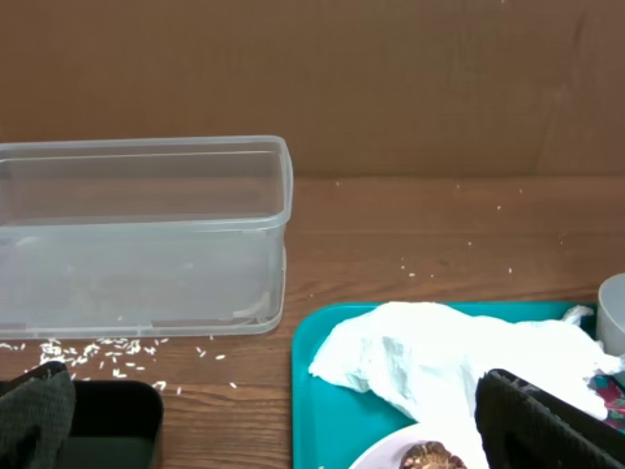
### What translation of the gripper, in its own frame, lands the fingertips on the white shallow bowl @ x=456, y=435?
[1] left 10.2 centimeters, up 13.4 centimeters, forward 9.4 centimeters [2] left 10.2 centimeters, down 13.4 centimeters, forward 9.4 centimeters [3] right 10.2 centimeters, down 13.4 centimeters, forward 9.4 centimeters [4] right 10.2 centimeters, up 13.4 centimeters, forward 9.4 centimeters
3

### Robot self-check: advance 5.4 centimeters in gripper direction; still short of the big teal serving tray @ x=344, y=418?
[1] Yes [2] No
1

### How far to the side of the end effector does the big teal serving tray @ x=344, y=418 lie?
[1] right 4.3 centimeters [2] left 4.3 centimeters
1

